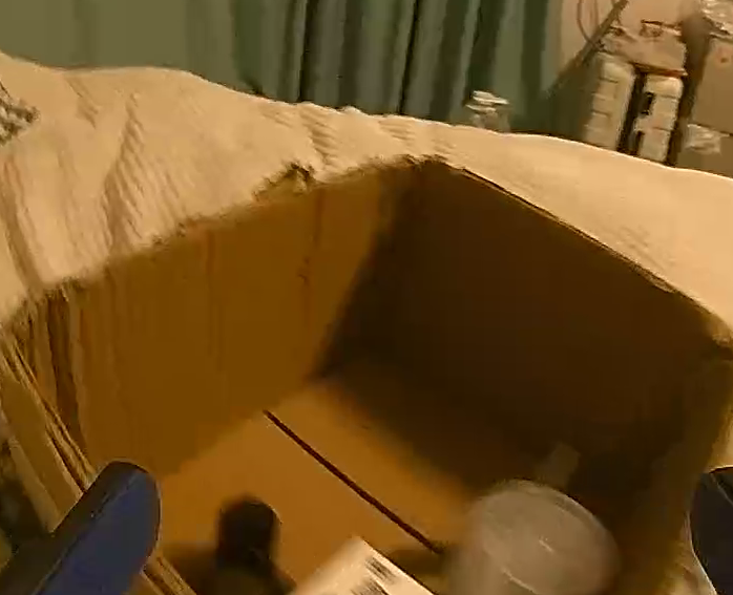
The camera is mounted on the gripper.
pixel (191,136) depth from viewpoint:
61.0 cm
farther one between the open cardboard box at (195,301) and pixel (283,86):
Pixel (283,86)
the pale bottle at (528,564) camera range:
23.5 cm
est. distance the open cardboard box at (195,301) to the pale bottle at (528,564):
18.1 cm
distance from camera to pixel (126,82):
72.5 cm
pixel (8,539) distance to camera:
20.4 cm
